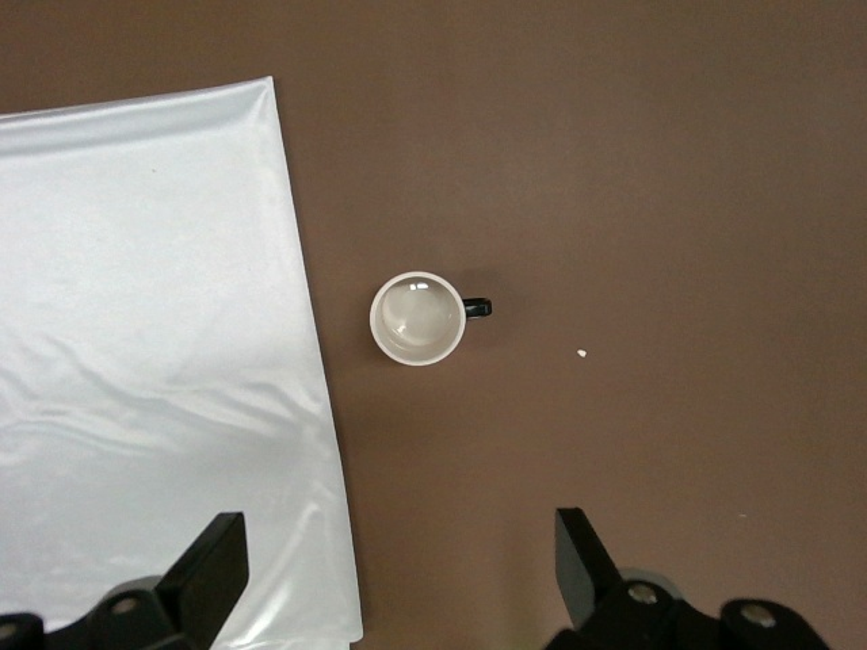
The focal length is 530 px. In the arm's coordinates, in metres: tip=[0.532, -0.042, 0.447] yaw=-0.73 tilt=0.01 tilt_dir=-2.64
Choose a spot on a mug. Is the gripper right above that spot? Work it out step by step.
Mug: at (420, 314)
Spot straight below the gripper: (424, 332)
Error right in the picture: about -0.005 m
Error up in the picture: about 0.020 m
Picture right, in the arm's axes = (cos(yaw), sin(yaw)) = (cos(-0.73), sin(-0.73)) = (0.745, -0.667)
Picture up, in the arm's axes = (-sin(yaw), cos(yaw)) = (0.667, 0.745)
Move = error right * picture right + error up * picture up = -0.005 * (0.745, -0.667) + 0.020 * (0.667, 0.745) = (0.010, 0.018) m
New position = tip + move = (0.532, -0.042) + (0.010, 0.018) = (0.542, -0.024) m
Distance to move = sqrt(0.010^2 + 0.018^2) = 0.021 m
Lined up (within 0.02 m)? 0.021 >= 0.02, so no
